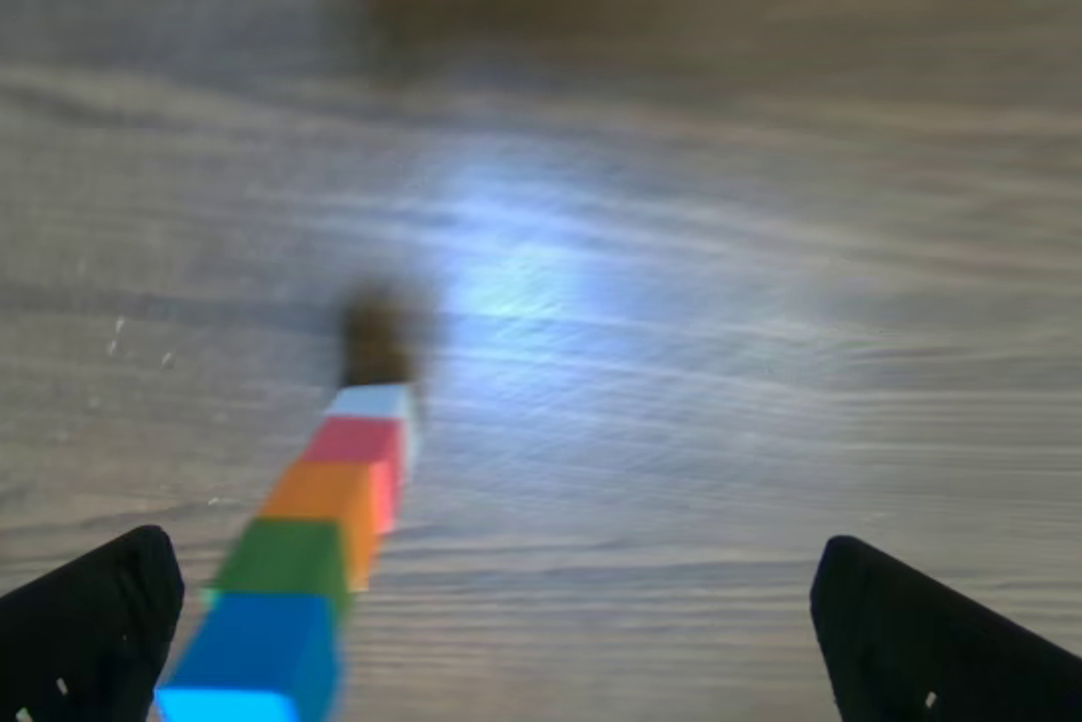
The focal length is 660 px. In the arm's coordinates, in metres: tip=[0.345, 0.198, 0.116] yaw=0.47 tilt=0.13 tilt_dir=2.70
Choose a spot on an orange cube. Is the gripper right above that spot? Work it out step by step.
Orange cube: pixel (321, 492)
Where the gripper would land: (531, 306)
Offset right in the image ≈ -0.053 m
Offset up in the image ≈ -0.035 m
Image right, in the arm's axes = (cos(yaw), sin(yaw)) = (cos(0.47), sin(0.47)) = (0.892, 0.453)
Image up, in the arm's axes = (-sin(yaw), cos(yaw)) = (-0.453, 0.892)
Move = offset right · image right + offset up · image up = -0.053 · (0.892, 0.453) + (-0.035) · (-0.453, 0.892) = (-0.031, -0.055) m
Target = tip + move = (0.345, 0.198) + (-0.031, -0.055) = (0.314, 0.143) m
Distance to move = √((-0.031)² + (-0.055)²) = 0.063 m
Lined up (within 0.02 m)? 0.063 ≥ 0.02, so no
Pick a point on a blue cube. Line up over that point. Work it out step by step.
Blue cube: pixel (259, 672)
Where the gripper would land: (531, 306)
Offset right in the image ≈ -0.046 m
Offset up in the image ≈ -0.038 m
Image right, in the arm's axes = (cos(yaw), sin(yaw)) = (cos(0.47), sin(0.47)) = (0.892, 0.453)
Image up, in the arm's axes = (-sin(yaw), cos(yaw)) = (-0.453, 0.892)
Move = offset right · image right + offset up · image up = -0.046 · (0.892, 0.453) + (-0.038) · (-0.453, 0.892) = (-0.024, -0.055) m
Target = tip + move = (0.345, 0.198) + (-0.024, -0.055) = (0.321, 0.143) m
Distance to move = √((-0.024)² + (-0.055)²) = 0.060 m
Lined up before the move (within 0.02 m)? 0.060 ≥ 0.02, so no
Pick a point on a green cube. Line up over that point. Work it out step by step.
Green cube: pixel (285, 560)
Where the gripper would land: (531, 306)
Offset right in the image ≈ -0.053 m
Offset up in the image ≈ -0.037 m
Image right, in the arm's axes = (cos(yaw), sin(yaw)) = (cos(0.47), sin(0.47)) = (0.892, 0.453)
Image up, in the arm's axes = (-sin(yaw), cos(yaw)) = (-0.453, 0.892)
Move = offset right · image right + offset up · image up = -0.053 · (0.892, 0.453) + (-0.037) · (-0.453, 0.892) = (-0.031, -0.057) m
Target = tip + move = (0.345, 0.198) + (-0.031, -0.057) = (0.314, 0.141) m
Distance to move = √((-0.031)² + (-0.057)²) = 0.065 m
Lined up before the move (within 0.02 m)? 0.065 ≥ 0.02, so no
